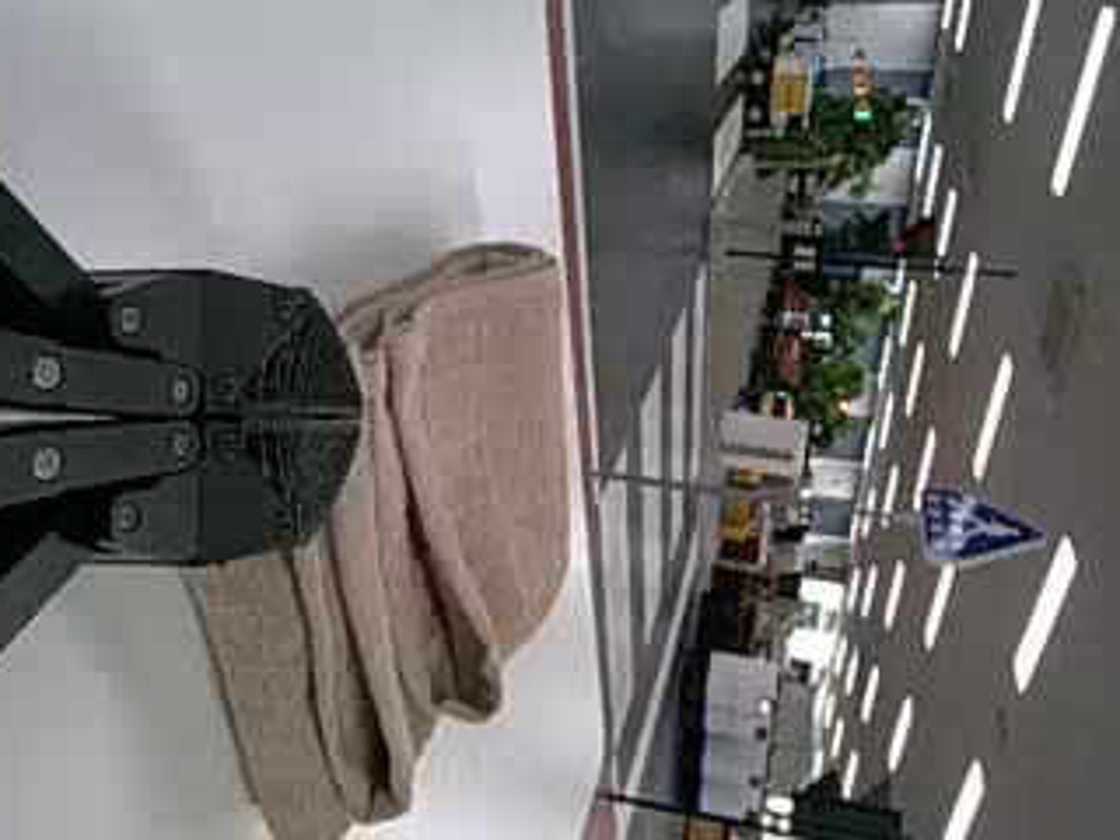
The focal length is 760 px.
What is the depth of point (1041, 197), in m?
6.253
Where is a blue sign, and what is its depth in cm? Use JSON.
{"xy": [974, 533], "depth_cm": 318.0}
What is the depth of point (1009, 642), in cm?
562.3
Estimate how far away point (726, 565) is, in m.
9.130
